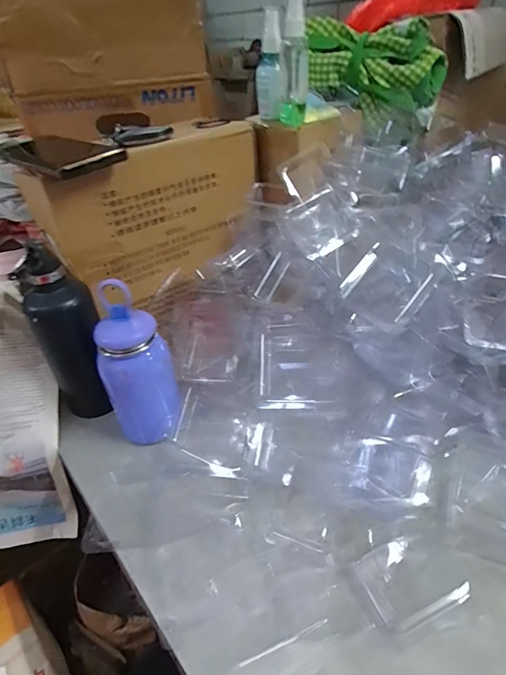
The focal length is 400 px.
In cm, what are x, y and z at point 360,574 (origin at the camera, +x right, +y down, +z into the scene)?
(9.2, 20.3, 34.5)

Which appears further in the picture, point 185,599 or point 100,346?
point 100,346

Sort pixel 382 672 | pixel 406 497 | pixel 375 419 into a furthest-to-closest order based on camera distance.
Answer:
pixel 375 419 > pixel 406 497 > pixel 382 672

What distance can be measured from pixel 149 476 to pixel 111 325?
6.68 inches

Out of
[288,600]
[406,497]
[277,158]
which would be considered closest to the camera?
[288,600]

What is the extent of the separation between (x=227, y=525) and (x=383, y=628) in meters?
0.152

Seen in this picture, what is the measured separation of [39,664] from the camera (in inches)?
21.17

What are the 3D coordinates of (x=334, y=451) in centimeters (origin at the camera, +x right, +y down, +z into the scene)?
(8.6, 12.1, 42.5)

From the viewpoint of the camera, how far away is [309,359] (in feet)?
1.511

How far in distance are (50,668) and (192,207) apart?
2.112 ft

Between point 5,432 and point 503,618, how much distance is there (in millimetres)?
531

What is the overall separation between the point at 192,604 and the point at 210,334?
293 millimetres

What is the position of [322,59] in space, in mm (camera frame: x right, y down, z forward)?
(99, -396, 573)

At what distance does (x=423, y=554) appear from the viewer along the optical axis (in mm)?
353

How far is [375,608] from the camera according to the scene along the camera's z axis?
0.323 meters

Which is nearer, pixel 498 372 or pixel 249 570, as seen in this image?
pixel 249 570

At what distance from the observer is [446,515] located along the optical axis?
37.5cm

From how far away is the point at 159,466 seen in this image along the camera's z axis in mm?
447

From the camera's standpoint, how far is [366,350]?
1.487 feet

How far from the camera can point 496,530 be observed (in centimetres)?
36.4

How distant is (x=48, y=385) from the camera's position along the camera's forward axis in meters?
0.512

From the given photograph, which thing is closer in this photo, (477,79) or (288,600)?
(288,600)

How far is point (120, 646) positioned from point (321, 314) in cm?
57.0
